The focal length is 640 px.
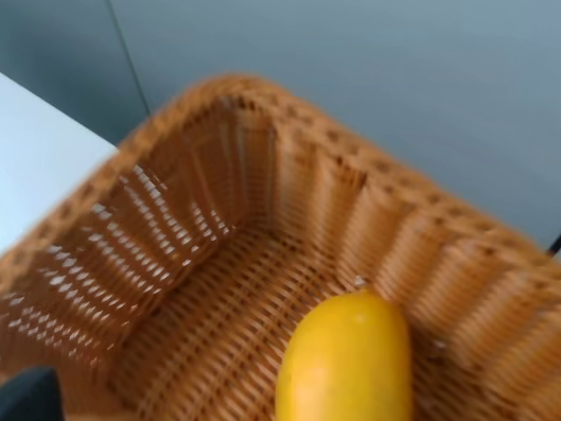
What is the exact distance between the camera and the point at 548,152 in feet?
1.25

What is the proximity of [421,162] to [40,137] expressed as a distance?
302 millimetres

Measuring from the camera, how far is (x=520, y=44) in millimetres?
344

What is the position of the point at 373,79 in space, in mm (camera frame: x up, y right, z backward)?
(86, 61, -424)

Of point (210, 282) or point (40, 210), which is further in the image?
point (40, 210)

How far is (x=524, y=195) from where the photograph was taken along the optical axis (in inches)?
16.39

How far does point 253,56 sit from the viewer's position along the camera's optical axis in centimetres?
48.4

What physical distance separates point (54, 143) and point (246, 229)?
0.663ft

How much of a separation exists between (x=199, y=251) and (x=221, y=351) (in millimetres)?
64

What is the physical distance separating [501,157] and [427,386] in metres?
0.15

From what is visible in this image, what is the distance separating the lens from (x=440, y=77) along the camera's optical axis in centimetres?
39.0

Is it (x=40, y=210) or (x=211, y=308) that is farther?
(x=40, y=210)

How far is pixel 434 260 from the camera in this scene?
12.64 inches

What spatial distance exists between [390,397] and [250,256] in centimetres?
13.8

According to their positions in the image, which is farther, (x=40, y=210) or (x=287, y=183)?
(x=40, y=210)

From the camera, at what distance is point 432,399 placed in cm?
35.2

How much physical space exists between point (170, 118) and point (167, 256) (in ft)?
0.28

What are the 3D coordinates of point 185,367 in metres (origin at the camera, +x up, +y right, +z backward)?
(-0.090, -0.055, -0.373)

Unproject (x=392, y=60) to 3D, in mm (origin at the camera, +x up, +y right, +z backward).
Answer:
(93, 70, -404)

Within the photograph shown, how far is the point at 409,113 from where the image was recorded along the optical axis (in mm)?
427

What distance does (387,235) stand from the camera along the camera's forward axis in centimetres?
33.6
